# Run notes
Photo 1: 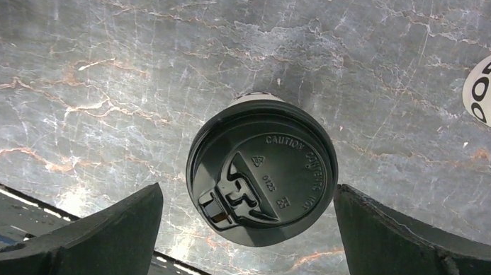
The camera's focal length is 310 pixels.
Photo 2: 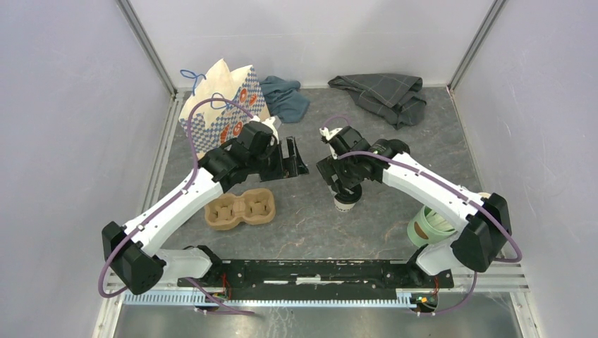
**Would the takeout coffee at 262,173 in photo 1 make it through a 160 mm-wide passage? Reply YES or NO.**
YES.

